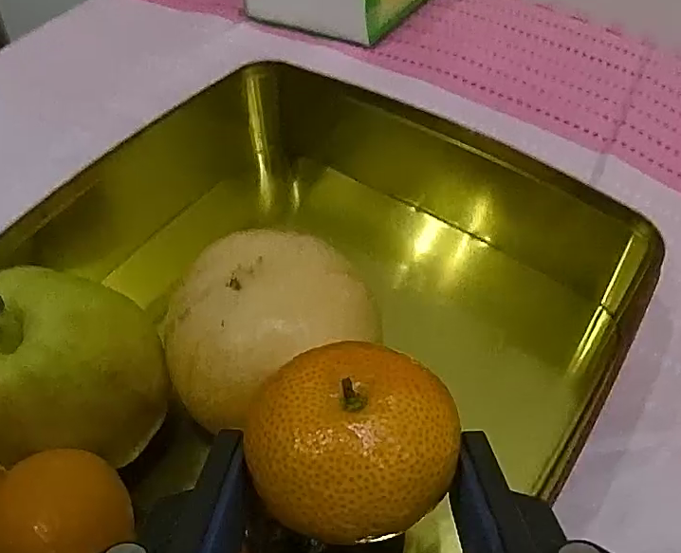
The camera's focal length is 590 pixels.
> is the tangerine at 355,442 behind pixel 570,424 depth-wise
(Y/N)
N
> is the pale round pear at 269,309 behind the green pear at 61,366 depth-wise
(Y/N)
Y
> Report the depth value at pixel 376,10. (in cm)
around 31.5cm
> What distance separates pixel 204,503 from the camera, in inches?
around 3.6in
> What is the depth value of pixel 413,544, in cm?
around 15.3cm
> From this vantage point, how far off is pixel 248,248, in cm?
around 16.3cm
